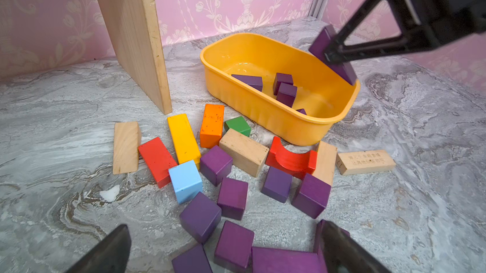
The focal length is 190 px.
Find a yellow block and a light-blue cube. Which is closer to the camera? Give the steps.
Yellow block: pixel (187, 150), depth ≈ 25.6 cm
Light-blue cube: pixel (185, 176), depth ≈ 21.4 cm
Depths: 21.4 < 25.6
Closer: light-blue cube
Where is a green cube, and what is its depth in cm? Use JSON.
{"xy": [237, 124], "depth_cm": 29.5}
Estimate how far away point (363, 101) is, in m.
0.38
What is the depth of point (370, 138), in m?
0.31
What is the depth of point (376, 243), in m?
0.21
